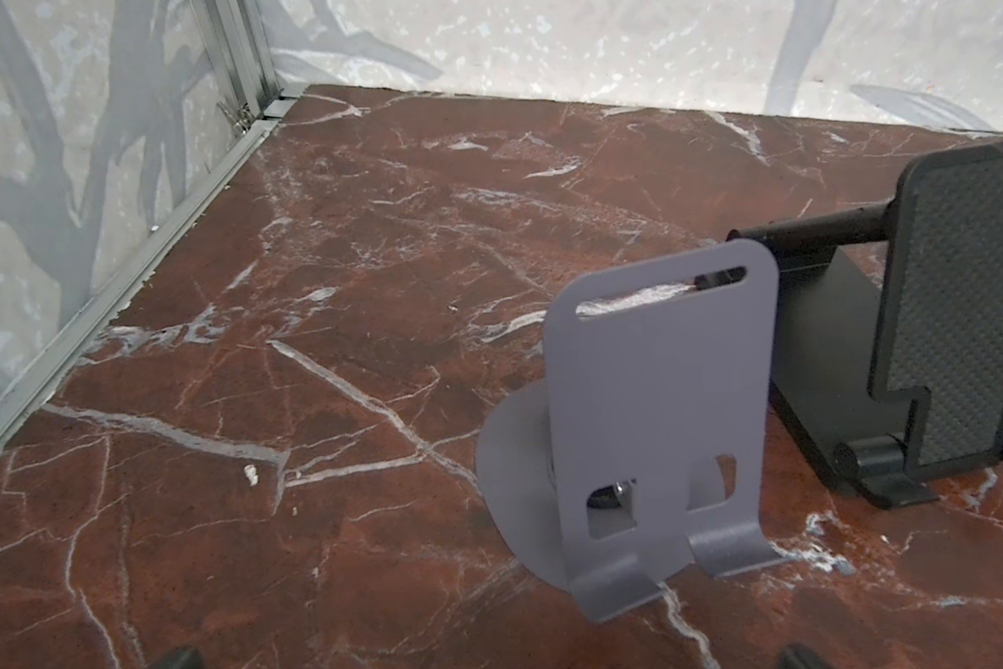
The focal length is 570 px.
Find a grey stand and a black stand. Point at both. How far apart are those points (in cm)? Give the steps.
Grey stand: pixel (648, 404), depth: about 13.9 cm
Black stand: pixel (896, 369), depth: about 16.8 cm
Difference in the image plane: about 8.2 cm
Depth difference = 16.8 - 13.9 = 2.9 cm
Straight-line distance = sqrt(difference in the image plane^2 + depth difference^2) = sqrt(8.2^2 + 2.9^2) = 8.7 cm
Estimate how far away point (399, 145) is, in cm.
35.3
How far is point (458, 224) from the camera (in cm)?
30.1
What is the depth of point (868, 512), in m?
0.192
